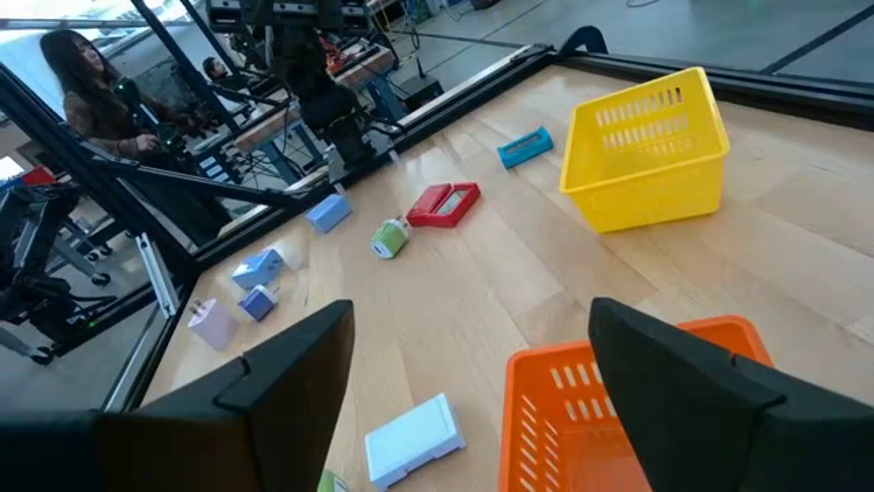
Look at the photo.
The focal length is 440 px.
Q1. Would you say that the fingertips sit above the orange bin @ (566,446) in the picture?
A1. Yes.

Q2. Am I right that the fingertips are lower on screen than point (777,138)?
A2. Yes.

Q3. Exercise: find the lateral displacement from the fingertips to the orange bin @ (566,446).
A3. 6.1cm to the right.

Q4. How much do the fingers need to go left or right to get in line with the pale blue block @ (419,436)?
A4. 2.1cm to the left.

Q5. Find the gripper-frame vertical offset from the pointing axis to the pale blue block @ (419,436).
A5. 15.4cm down.

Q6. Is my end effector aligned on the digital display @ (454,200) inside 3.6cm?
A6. No.

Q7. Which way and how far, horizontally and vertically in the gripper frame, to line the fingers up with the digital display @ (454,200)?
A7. 0.9cm to the right; 7.6cm down.

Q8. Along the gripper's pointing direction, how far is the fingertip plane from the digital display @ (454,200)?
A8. 39.6cm.

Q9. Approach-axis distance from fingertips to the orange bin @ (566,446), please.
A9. 9.3cm.

